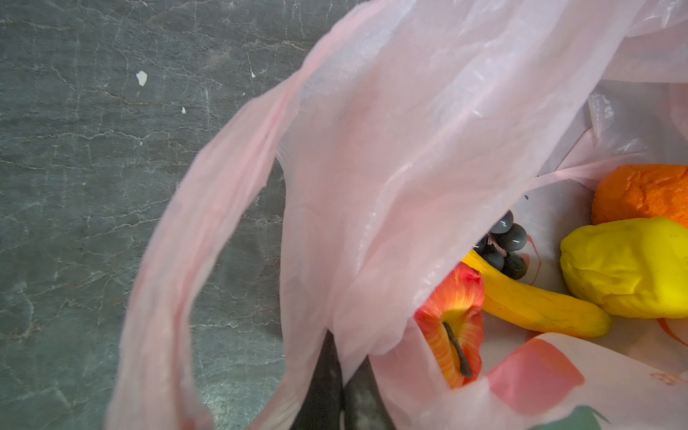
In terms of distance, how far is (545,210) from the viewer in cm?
20.9

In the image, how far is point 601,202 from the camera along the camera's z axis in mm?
203

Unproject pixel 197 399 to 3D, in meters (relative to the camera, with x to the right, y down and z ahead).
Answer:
(-0.081, 0.100, 0.133)

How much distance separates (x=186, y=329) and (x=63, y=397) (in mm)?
59

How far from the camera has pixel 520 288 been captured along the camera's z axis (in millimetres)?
154

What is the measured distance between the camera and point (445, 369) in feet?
0.322

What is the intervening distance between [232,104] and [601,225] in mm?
280

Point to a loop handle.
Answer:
[168, 259]

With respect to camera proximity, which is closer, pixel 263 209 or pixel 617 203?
pixel 263 209

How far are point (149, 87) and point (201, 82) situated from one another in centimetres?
3.2

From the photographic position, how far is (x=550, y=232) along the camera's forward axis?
0.205 meters

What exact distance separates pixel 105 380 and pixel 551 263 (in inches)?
12.13

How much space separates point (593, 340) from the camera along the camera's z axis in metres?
0.161

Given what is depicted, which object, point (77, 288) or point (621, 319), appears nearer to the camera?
point (77, 288)

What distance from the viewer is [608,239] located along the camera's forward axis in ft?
0.546

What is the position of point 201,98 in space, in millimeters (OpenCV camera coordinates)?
(-99, -70, 168)

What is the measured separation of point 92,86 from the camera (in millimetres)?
155

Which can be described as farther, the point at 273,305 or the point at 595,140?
the point at 595,140
